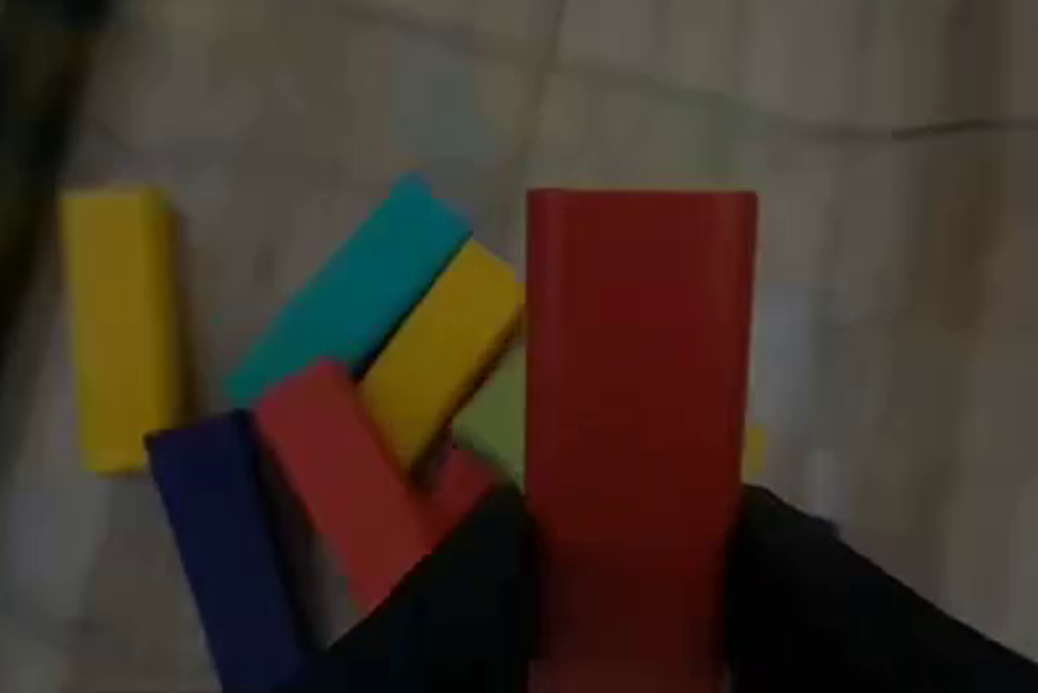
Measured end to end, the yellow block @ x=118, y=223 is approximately 7.4 centimeters.
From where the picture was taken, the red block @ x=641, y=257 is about 8.2 centimeters away.
